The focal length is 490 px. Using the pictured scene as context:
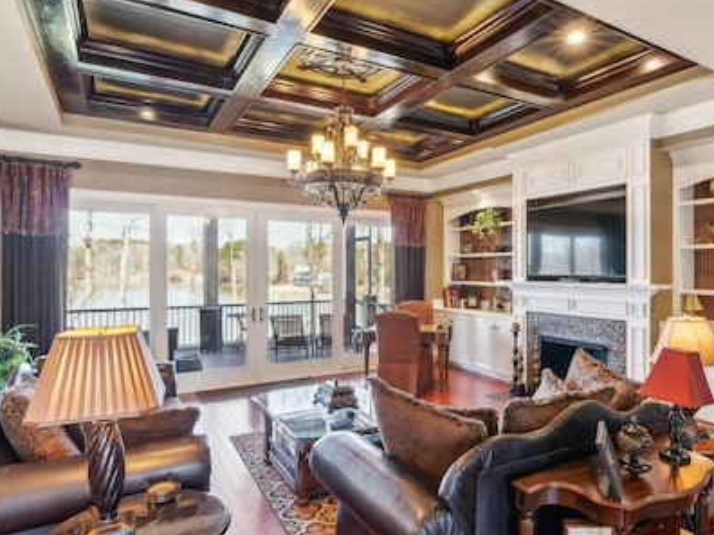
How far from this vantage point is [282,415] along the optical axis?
12.5 feet

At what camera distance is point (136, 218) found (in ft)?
19.9

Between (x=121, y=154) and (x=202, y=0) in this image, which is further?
(x=121, y=154)

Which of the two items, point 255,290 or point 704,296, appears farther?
point 255,290

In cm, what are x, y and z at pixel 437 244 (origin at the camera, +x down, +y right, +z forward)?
(-37, 131, 770)

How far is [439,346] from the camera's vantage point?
20.2 ft

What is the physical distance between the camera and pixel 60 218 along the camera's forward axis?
553 centimetres

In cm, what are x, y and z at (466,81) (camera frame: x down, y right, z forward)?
(-143, 85, 369)

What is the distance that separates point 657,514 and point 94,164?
609 centimetres

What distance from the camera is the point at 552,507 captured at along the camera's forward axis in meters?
1.83

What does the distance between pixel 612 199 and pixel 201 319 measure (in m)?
4.93

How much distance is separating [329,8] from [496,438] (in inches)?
98.8

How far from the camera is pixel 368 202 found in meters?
7.23

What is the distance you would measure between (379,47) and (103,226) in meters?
4.12

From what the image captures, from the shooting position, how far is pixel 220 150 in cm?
604

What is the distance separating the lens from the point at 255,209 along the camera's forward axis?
6.57 meters

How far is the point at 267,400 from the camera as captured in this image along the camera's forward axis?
424cm

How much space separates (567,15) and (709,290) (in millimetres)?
2973

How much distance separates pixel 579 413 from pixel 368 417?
2.09 metres

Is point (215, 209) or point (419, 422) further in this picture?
point (215, 209)

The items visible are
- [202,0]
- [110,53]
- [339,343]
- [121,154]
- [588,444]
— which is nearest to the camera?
[588,444]

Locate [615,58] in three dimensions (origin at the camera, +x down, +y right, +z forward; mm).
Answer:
(-1562, 1935, 3434)

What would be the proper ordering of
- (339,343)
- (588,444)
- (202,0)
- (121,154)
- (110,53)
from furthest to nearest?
1. (339,343)
2. (121,154)
3. (110,53)
4. (202,0)
5. (588,444)
